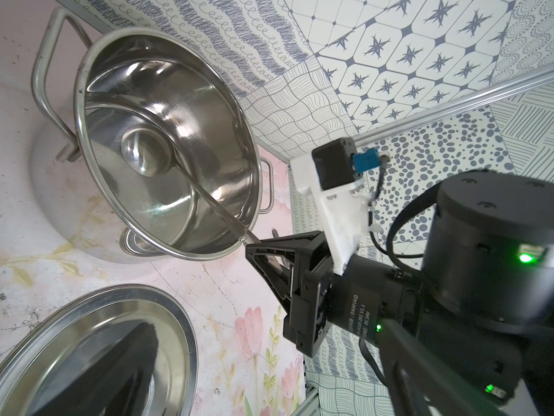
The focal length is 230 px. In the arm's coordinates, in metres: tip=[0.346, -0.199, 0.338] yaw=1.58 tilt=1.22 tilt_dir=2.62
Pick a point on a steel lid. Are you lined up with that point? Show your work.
Steel lid: pixel (78, 334)
Where the gripper would land if it went straight down: (37, 333)
Gap right in the picture ≈ 0.038 m
Gap up in the picture ≈ 0.000 m
Picture right, in the arm's axes = (cos(yaw), sin(yaw)) = (cos(1.58), sin(1.58)) = (-0.009, 1.000)
Picture up, in the arm's axes = (-sin(yaw), cos(yaw)) = (-1.000, -0.009)
Move = gap right * picture right + gap up * picture up = 0.038 * (-0.009, 1.000) + 0.000 * (-1.000, -0.009) = (0.000, 0.038) m
New position = tip + move = (0.346, -0.199) + (0.000, 0.038) = (0.346, -0.161) m
Distance to move = sqrt(0.000^2 + 0.038^2) = 0.038 m
Lined up (within 0.02 m)? 0.038 >= 0.02, so no
